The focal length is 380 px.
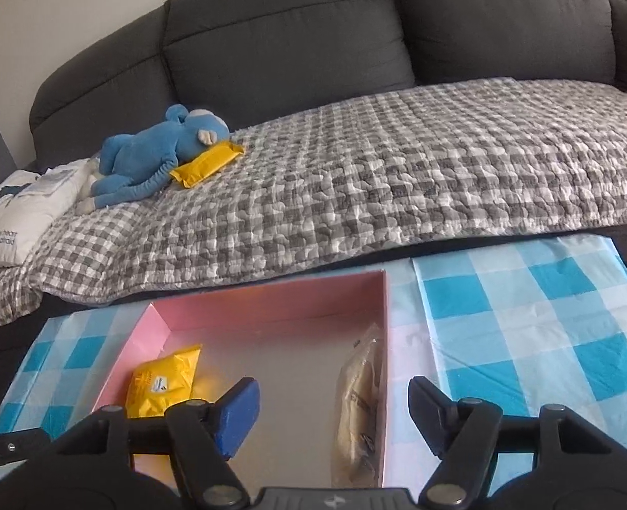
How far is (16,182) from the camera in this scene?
2.650 ft

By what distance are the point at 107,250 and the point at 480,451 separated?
62.8 cm

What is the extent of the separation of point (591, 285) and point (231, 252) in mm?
392

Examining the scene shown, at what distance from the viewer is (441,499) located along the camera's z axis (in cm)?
4.9

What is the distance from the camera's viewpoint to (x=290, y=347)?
1.089ft

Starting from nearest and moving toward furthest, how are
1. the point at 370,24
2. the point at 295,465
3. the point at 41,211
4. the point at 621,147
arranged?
the point at 295,465
the point at 621,147
the point at 41,211
the point at 370,24

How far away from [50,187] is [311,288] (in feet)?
2.559

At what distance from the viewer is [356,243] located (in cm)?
39.9

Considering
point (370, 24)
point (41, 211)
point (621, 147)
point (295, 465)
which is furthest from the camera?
point (370, 24)

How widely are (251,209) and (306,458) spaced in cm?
30.6

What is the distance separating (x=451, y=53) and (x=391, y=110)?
0.277m

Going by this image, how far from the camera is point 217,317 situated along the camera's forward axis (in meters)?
0.374

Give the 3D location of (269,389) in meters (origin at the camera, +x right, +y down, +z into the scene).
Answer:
(-0.037, 0.111, 0.300)

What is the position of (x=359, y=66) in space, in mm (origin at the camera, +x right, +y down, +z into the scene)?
(98, -432, 787)

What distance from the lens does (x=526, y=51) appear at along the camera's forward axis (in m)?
0.695

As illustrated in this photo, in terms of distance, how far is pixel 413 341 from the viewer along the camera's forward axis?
0.302 meters

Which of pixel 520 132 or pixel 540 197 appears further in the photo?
pixel 520 132

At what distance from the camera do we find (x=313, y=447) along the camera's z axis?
0.246 metres

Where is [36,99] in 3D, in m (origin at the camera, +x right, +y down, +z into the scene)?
(-0.933, -0.553, 0.949)

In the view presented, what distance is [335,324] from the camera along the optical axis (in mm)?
339

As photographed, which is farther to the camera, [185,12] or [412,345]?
[185,12]

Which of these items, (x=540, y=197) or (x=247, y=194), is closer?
(x=540, y=197)

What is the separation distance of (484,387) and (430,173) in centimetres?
24.9
